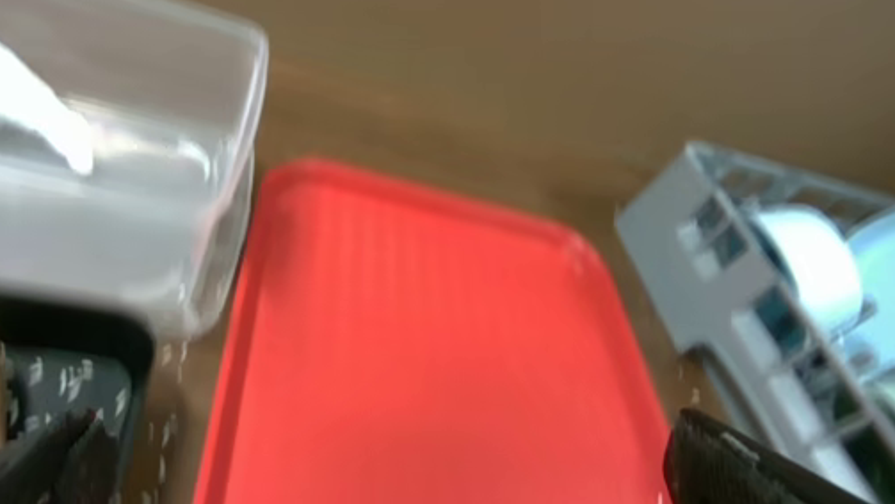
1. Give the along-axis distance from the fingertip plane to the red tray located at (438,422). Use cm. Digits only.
19.5
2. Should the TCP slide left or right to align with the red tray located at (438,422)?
right
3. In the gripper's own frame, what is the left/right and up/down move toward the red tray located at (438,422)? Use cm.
right 2.9, then down 18.5
